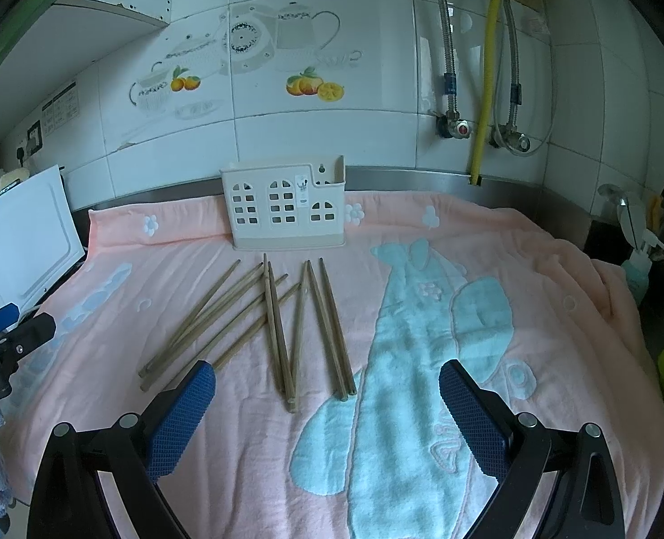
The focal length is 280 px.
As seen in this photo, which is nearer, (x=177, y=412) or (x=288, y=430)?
(x=177, y=412)

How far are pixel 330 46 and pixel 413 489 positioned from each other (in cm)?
59.3

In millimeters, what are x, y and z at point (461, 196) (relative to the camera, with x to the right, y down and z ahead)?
(253, -145, 487)

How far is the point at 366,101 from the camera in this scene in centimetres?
42.5

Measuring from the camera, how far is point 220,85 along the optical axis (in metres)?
0.394

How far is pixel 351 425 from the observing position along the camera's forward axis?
20.0 cm

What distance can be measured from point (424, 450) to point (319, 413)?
0.305 feet

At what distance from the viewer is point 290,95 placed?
1.368 feet

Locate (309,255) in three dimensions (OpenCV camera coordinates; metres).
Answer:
(-0.036, -0.023, 0.439)

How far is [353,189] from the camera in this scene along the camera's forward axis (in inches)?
19.22

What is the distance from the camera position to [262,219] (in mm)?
432

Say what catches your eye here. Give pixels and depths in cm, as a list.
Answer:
- holder (285,214): 42.6 cm
- chopsticks (281,330): 28.8 cm
- towel (482,267): 39.5 cm

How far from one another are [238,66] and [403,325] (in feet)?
1.644

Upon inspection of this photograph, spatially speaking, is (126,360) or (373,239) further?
(373,239)

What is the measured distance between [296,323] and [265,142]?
1.126 ft

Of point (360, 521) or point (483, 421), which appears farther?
point (360, 521)

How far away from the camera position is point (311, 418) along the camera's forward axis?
0.675ft

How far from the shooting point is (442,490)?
14.1cm
